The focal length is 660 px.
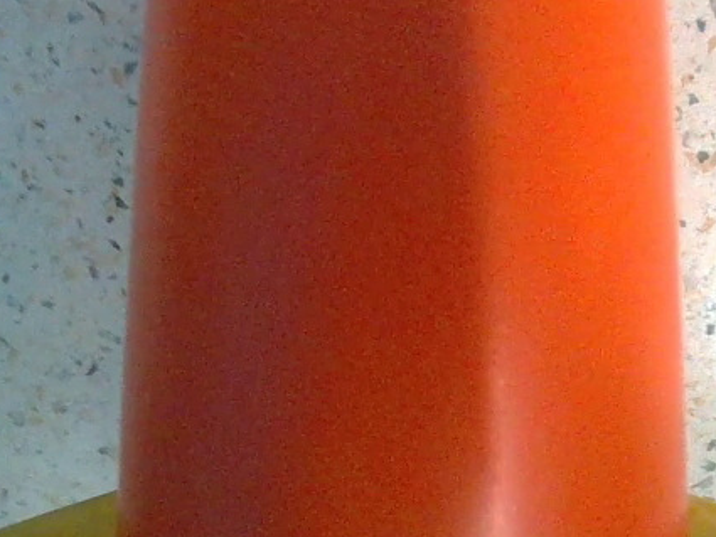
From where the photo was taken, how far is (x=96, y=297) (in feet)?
0.46

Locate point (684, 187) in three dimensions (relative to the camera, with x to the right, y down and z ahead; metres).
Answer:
(0.058, -0.014, 0.112)

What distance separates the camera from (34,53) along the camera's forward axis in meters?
0.12

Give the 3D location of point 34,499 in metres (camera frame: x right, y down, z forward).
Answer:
(-0.078, 0.056, 0.162)

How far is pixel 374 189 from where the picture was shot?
0.05 metres

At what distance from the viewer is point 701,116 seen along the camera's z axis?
0.11 metres

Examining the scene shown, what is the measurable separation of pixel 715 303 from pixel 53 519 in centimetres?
11.1

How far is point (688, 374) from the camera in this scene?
0.405 ft

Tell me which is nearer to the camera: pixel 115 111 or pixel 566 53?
pixel 566 53

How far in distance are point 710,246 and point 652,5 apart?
2.61 inches

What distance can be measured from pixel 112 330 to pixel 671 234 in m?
0.12

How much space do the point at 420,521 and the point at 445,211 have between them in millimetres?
23

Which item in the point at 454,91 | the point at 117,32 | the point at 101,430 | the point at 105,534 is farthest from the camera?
the point at 101,430

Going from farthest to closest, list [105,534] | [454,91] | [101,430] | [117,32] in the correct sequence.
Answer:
[101,430] → [117,32] → [105,534] → [454,91]

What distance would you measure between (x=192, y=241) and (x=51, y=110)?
88 mm

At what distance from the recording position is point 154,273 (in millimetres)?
60

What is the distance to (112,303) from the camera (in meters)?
0.14

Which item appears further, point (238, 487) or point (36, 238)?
point (36, 238)

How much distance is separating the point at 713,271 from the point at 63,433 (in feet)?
0.47

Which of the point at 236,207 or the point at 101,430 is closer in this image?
the point at 236,207

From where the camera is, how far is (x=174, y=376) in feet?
0.18

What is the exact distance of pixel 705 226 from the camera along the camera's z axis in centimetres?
11.4

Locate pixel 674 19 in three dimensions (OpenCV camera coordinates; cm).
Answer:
(5.2, -4.1, 10.4)
